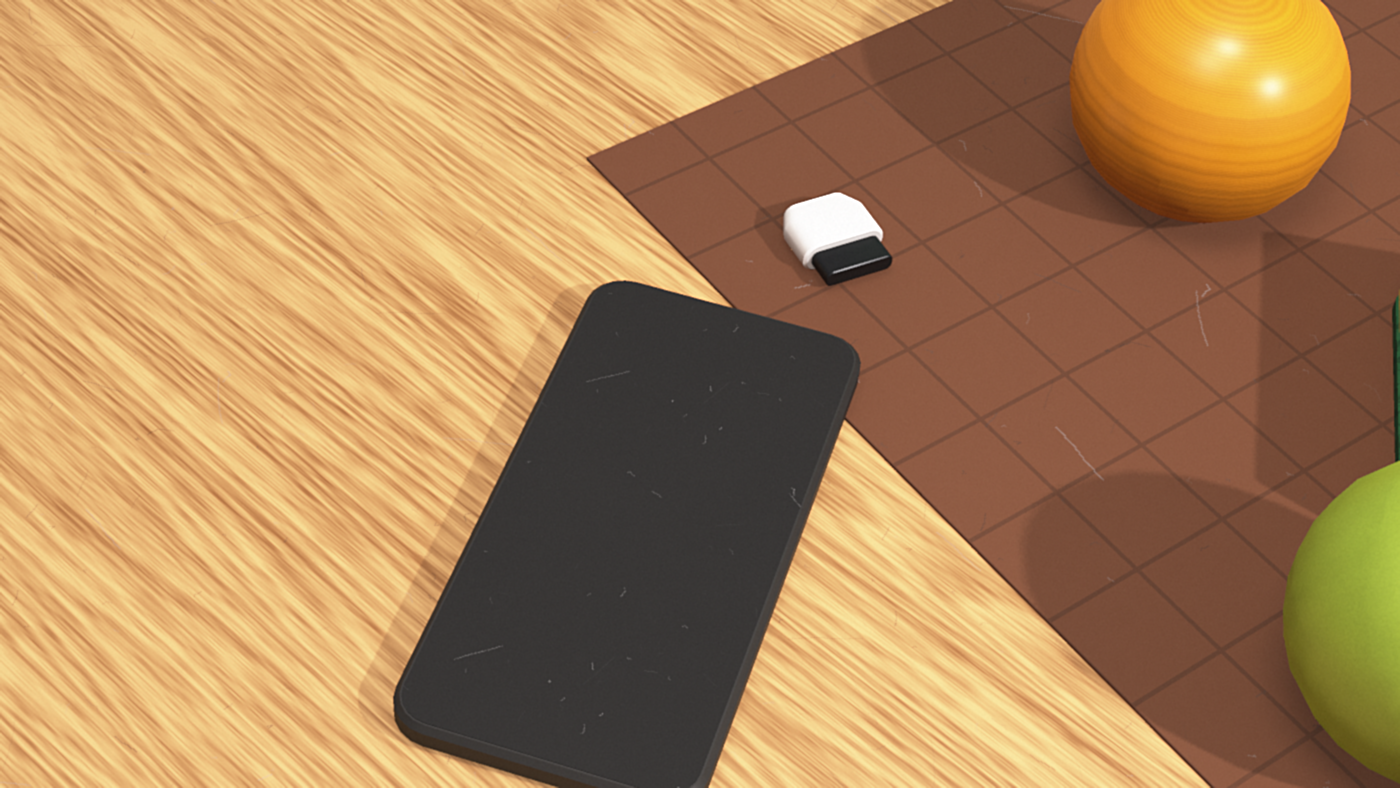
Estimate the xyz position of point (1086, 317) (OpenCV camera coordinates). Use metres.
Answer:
(0.108, -0.021, 0.688)

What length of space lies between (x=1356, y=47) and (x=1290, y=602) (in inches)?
10.59

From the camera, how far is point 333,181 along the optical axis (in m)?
0.706

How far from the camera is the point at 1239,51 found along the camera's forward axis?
2.184ft

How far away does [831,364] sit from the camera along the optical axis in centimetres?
65.7

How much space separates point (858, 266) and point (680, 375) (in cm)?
6.8

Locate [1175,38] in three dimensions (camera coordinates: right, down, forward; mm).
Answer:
(129, -97, 670)

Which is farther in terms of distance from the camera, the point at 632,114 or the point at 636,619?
the point at 632,114

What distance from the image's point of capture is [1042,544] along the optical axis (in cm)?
63.1

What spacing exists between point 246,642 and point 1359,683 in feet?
0.855

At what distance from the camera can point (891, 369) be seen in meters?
0.669

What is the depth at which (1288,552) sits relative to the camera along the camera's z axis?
2.082 ft

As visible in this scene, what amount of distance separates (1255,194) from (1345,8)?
14.0cm

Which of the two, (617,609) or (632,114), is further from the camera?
(632,114)

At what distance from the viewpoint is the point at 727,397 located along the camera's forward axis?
646 mm

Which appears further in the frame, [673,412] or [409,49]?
[409,49]

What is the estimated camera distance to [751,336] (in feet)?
2.173
